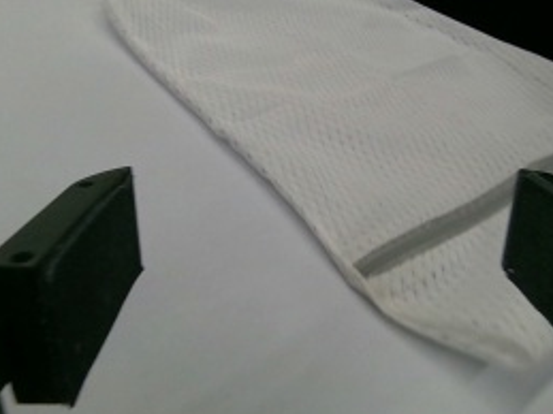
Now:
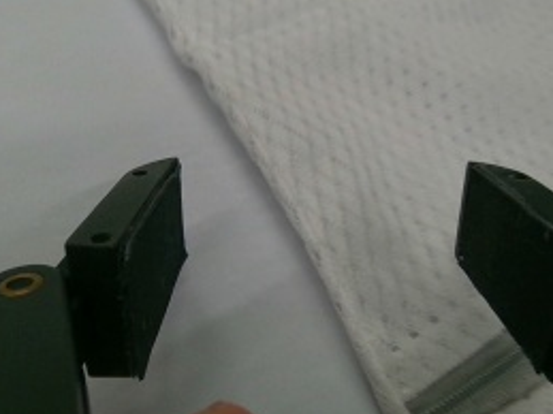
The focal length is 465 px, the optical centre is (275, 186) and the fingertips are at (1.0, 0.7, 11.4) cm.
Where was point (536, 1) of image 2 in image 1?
[411, 94]
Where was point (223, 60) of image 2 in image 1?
[240, 131]
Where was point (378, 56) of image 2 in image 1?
[322, 125]
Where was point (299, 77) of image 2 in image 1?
[281, 138]
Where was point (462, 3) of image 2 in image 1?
[367, 97]
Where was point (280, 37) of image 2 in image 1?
[268, 119]
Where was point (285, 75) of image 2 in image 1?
[273, 137]
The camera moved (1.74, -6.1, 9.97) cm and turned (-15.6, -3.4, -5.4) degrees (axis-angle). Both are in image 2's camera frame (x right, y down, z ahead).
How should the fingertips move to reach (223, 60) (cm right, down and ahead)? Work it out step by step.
Same point in image 1: (240, 131)
Lens distortion: small
With the camera's turn undone = (240, 131) rotated by (15.6, 3.4, 5.4) degrees = (278, -7)
Shift in y = -7 - 60 = -67 px
Pixels from centre = -7 - 186 = -193 px
Depth = (focal length * move down - pixels from centre * move ahead) / shift = (465 * (-6.1) - (-193) * 9.97) / (-67) = (-2836.5 - (-1924.21)) / (-67) = -912.29 / (-67) = 13.6 cm
Right of the camera = (x - centre x) * depth / focal length = (223 - 275) * 13.6 / 465 = -1.5 cm
Down from the camera = (y - centre y) * depth / focal length = (60 - 186) * 13.6 / 465 = -3.7 cm
From the fingertips = (right, down, depth) - fingertips = (-1.5, -3.7, 13.6) - (1.0, 0.7, 11.4) = (-2.5, -4.4, 2.2) cm
Would the fingertips close on that exact spot? no
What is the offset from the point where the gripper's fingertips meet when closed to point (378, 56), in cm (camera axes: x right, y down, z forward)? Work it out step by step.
Same point in image 1: (322, 125)
Lens distortion: small
With the camera's turn undone = (322, 125) rotated by (15.6, 3.4, 5.4) degrees = (367, -6)
Shift in y = -6 - 56 = -62 px
Pixels from centre = -6 - 186 = -192 px
Depth = (focal length * move down - pixels from centre * move ahead) / shift = (465 * (-6.1) - (-192) * 9.97) / (-62) = (-2836.5 - (-1914.24)) / (-62) = -922.26 / (-62) = 14.9 cm
Right of the camera = (x - centre x) * depth / focal length = (378 - 275) * 14.9 / 465 = 3.3 cm
Down from the camera = (y - centre y) * depth / focal length = (56 - 186) * 14.9 / 465 = -4.2 cm
From the fingertips = (right, down, depth) - fingertips = (3.3, -4.2, 14.9) - (1.0, 0.7, 11.4) = (2.3, -4.9, 3.5) cm
Would the fingertips close on that exact spot? no
